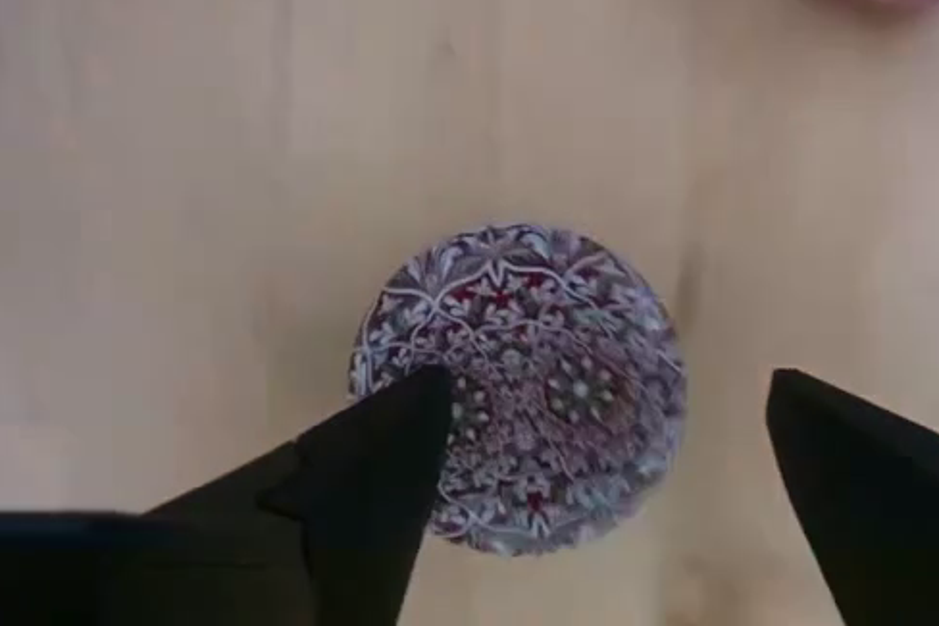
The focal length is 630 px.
(1) Tell the distance of the fingers tips to the brownish-mauve holder at 520,380. Measure in cm.
Solution: 1.5 cm
